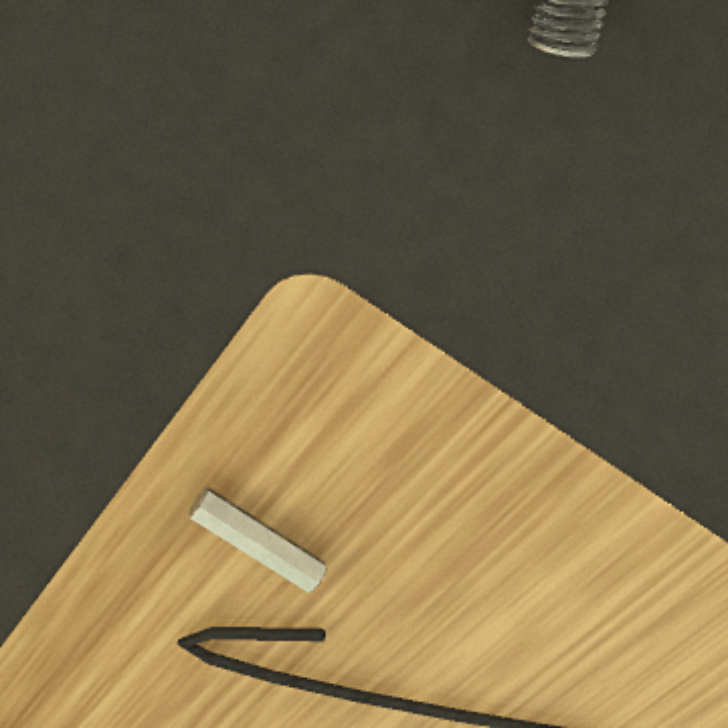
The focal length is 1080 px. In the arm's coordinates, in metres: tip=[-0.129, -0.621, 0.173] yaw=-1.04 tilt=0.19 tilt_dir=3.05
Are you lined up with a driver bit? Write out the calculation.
Driver bit: at (257, 538)
Spot straight below the gripper: (477, 177)
Error right in the picture ≈ -0.045 m
Error up in the picture ≈ -0.090 m
Picture right, in the arm's axes = (cos(yaw), sin(yaw)) = (cos(-1.04), sin(-1.04)) = (0.506, -0.862)
Picture up, in the arm's axes = (-sin(yaw), cos(yaw)) = (0.862, 0.506)
Move = error right · picture right + error up · picture up = -0.045 · (0.506, -0.862) + (-0.090) · (0.862, 0.506) = (-0.100, -0.007) m
Goal = tip + move = (-0.129, -0.621) + (-0.100, -0.007) = (-0.229, -0.628) m
Length of the move = √((-0.100)² + (-0.007)²) = 0.100 m
Lined up (within 0.02 m)? 0.100 ≥ 0.02, so no
